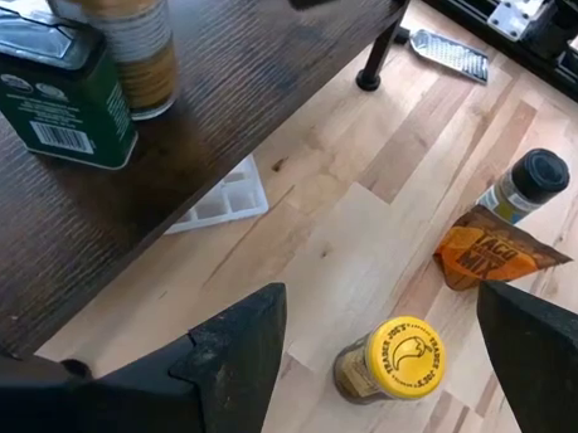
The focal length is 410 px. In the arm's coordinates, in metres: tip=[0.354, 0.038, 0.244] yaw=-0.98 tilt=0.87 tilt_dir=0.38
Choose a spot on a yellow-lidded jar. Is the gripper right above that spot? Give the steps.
Yellow-lidded jar: pixel (391, 364)
Going straight down, the gripper lands at: (280, 398)
Gap right in the image ≈ 0.054 m
Gap up in the image ≈ 0.009 m
Image right, in the arm's axes = (cos(yaw), sin(yaw)) = (cos(-0.98), sin(-0.98)) = (0.557, -0.830)
Image up, in the arm's axes = (-sin(yaw), cos(yaw)) = (0.830, 0.557)
Move = gap right × image right + gap up × image up = 0.054 × (0.557, -0.830) + 0.009 × (0.830, 0.557) = (0.038, -0.040) m
Target = tip + move = (0.354, 0.038) + (0.038, -0.040) = (0.392, -0.002) m
Distance to move = √(0.038² + (-0.040)²) = 0.055 m
Lined up (within 0.02 m)? 0.055 ≥ 0.02, so no
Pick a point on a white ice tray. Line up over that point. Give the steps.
White ice tray: pixel (233, 200)
Going straight down, the gripper lands at: (280, 398)
Gap right in the image ≈ -0.056 m
Gap up in the image ≈ 0.161 m
Image right, in the arm's axes = (cos(yaw), sin(yaw)) = (cos(-0.98), sin(-0.98)) = (0.557, -0.830)
Image up, in the arm's axes = (-sin(yaw), cos(yaw)) = (0.830, 0.557)
Move = gap right × image right + gap up × image up = -0.056 × (0.557, -0.830) + 0.161 × (0.830, 0.557) = (0.102, 0.136) m
Target = tip + move = (0.354, 0.038) + (0.102, 0.136) = (0.456, 0.174) m
Distance to move = √(0.102² + 0.136²) = 0.170 m
Lined up already (within 0.02 m)? 0.170 ≥ 0.02, so no
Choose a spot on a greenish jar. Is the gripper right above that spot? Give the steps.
Greenish jar: pixel (38, 61)
Going straight down, the gripper lands at: (280, 398)
Gap right in the image ≈ -0.139 m
Gap up in the image ≈ 0.120 m
Image right, in the arm's axes = (cos(yaw), sin(yaw)) = (cos(-0.98), sin(-0.98)) = (0.557, -0.830)
Image up, in the arm's axes = (-sin(yaw), cos(yaw)) = (0.830, 0.557)
Move = gap right × image right + gap up × image up = -0.139 × (0.557, -0.830) + 0.120 × (0.830, 0.557) = (0.022, 0.182) m
Target = tip + move = (0.354, 0.038) + (0.022, 0.182) = (0.376, 0.220) m
Distance to move = √(0.022² + 0.182²) = 0.183 m
Lined up (within 0.02 m)? 0.183 ≥ 0.02, so no
